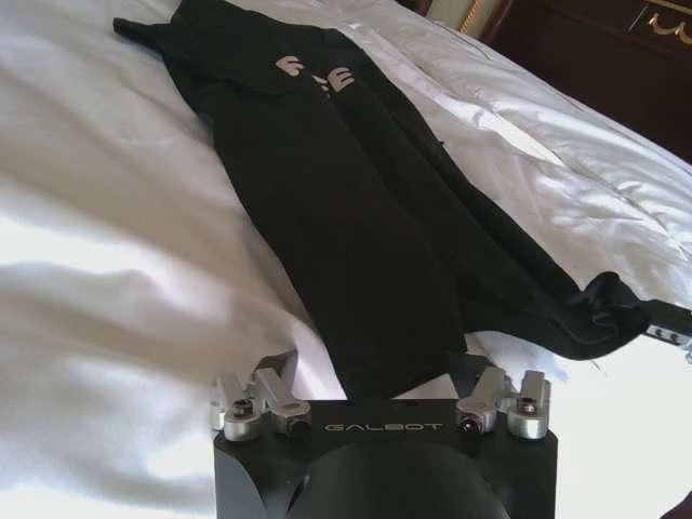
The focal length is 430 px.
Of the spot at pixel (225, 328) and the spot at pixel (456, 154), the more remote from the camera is the spot at pixel (456, 154).
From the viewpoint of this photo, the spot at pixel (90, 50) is 33.8 cm away.
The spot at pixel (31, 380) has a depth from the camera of 14.8 cm.
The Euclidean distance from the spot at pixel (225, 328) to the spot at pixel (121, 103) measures 20.5 cm.
